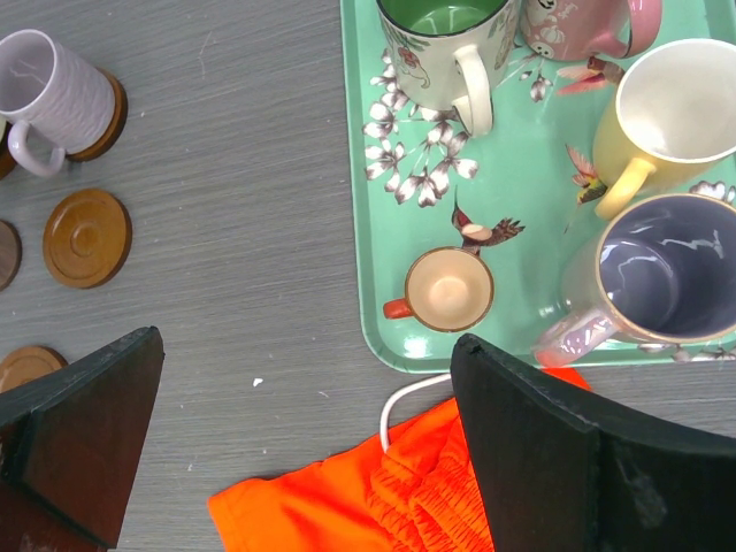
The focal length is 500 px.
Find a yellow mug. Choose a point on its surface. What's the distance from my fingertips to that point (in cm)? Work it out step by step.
Where the fingertips would meet: pixel (303, 342), depth ~ 14.9 cm
Yellow mug: pixel (687, 112), depth ~ 34.3 cm
Ahead = object depth - fingertip depth = 34.3 - 14.9 = 19.4 cm
Right of the fingertips ~ 26.4 cm
Down from the fingertips ~ -13.7 cm
Total distance = sqrt(ahead**2 + right**2 + down**2) = sqrt(19.4**2 + 26.4**2 + (-13.7)**2) = 35.5 cm
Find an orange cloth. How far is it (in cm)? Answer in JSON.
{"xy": [368, 500], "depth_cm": 38.5}
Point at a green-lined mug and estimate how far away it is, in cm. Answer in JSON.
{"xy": [450, 35], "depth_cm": 34.1}
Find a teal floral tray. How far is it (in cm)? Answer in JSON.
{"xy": [511, 175], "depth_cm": 42.3}
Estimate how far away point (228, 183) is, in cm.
50.5
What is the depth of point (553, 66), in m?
0.425
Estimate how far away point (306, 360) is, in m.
0.456
